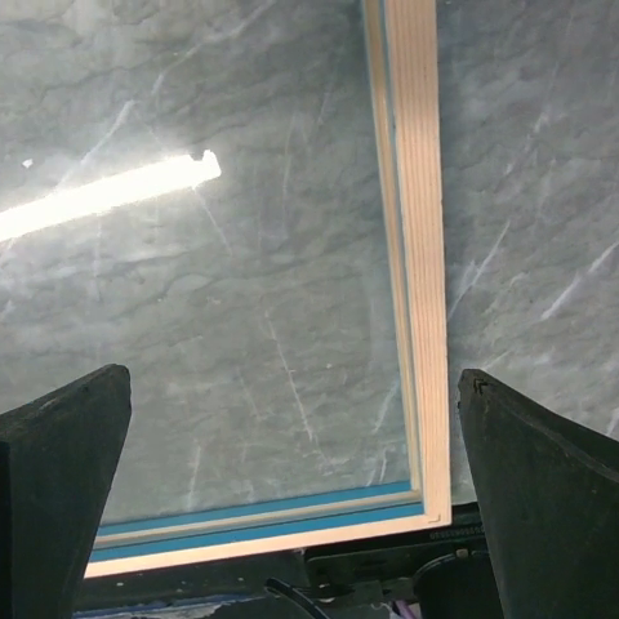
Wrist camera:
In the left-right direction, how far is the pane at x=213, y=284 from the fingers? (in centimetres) left: 3.7 cm
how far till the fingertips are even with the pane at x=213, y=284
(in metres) approx. 0.079 m
